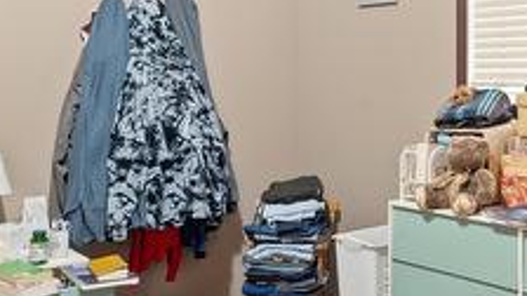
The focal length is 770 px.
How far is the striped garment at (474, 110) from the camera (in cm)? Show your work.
Edge pixels: (437, 113), (515, 111)
Actual size: about 31.1 cm
Size in pixels = sqrt((515 - 437)^2 + (113 - 111)^2) = 78 px
Distance from the camera = focal length * actual size / size in pixels = 770 * 31.1 / 78 = 307.0 cm
